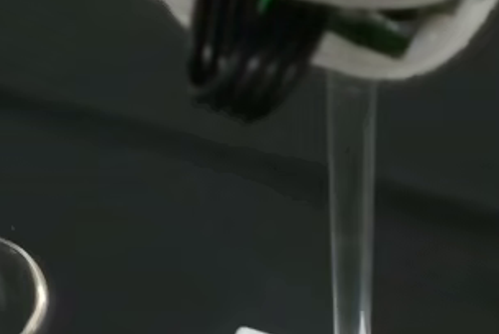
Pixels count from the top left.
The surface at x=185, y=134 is 0.000 meters above the tabletop.
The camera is 0.326 meters above the tabletop.
